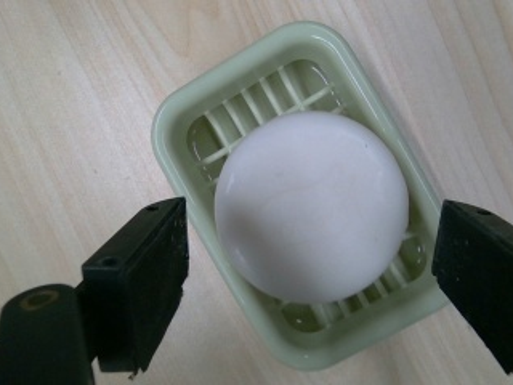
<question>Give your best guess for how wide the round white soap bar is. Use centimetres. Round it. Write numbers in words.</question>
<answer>six centimetres</answer>
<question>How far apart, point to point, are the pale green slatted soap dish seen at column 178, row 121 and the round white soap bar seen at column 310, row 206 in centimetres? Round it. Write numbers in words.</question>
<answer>six centimetres</answer>
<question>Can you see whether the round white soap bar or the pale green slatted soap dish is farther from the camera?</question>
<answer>the pale green slatted soap dish</answer>
